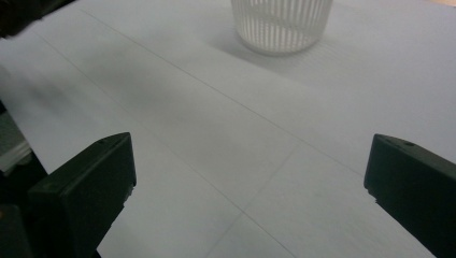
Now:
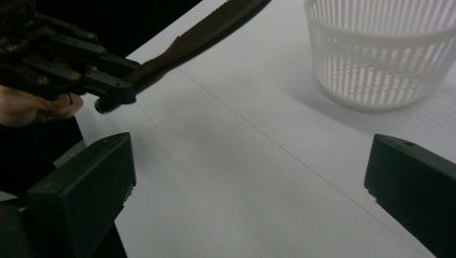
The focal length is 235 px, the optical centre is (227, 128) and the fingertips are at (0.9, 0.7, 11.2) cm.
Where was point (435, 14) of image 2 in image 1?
out of view
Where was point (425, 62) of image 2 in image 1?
[310, 19]
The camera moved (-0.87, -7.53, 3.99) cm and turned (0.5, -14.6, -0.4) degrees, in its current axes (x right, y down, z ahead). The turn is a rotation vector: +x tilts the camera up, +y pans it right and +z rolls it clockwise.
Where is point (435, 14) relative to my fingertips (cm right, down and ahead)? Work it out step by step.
Match in image 1: out of view, so can't triangulate
Estimated depth ≈ 21.2 cm
Right of the camera ≈ 18.9 cm
Down from the camera ≈ -10.4 cm
Offset = (right, down, depth) - fingertips = (18.9, -10.4, 21.2) - (0.9, 0.7, 11.2) = (18.0, -11.1, 10.0) cm
Is that point where the fingertips would close? no
